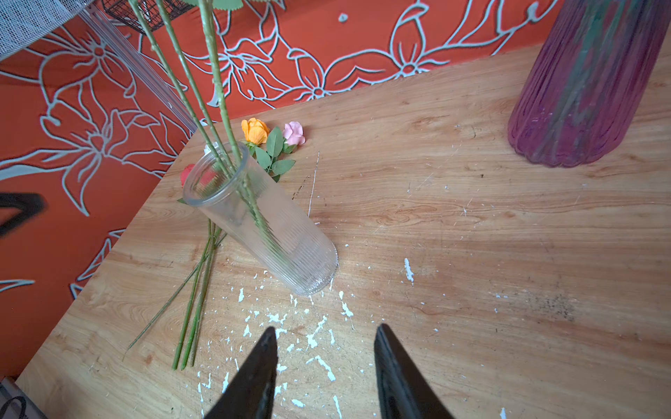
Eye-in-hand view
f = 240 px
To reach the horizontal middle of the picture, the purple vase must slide left.
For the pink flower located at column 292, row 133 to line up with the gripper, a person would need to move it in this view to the right.
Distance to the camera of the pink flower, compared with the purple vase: farther.
